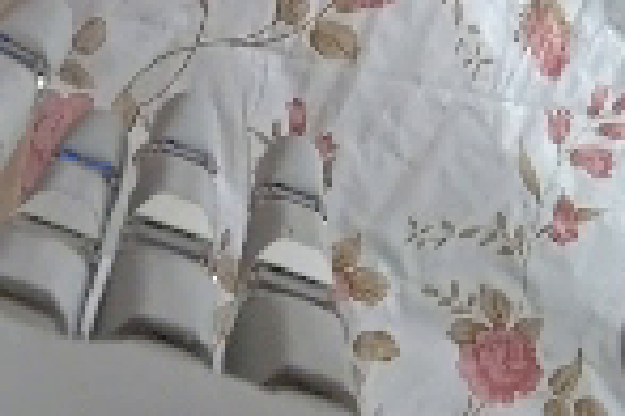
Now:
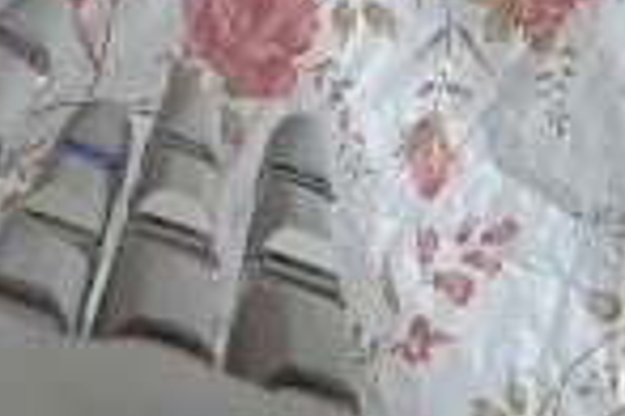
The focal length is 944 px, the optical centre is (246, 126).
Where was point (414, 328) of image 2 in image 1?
[558, 209]
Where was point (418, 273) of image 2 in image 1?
[555, 154]
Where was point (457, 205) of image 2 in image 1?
[583, 79]
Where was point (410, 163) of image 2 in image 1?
[529, 45]
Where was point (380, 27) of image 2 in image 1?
out of view
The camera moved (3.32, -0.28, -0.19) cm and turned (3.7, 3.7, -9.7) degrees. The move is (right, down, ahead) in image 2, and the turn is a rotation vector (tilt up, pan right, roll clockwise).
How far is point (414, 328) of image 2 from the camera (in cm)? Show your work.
In image 1: (558, 209)
Lens distortion: small, but non-square pixels can throw off triangulation
Depth ~ 54.3 cm
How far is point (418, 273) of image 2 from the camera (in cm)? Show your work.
In image 1: (555, 154)
Lens distortion: small, but non-square pixels can throw off triangulation
Depth ~ 54.3 cm
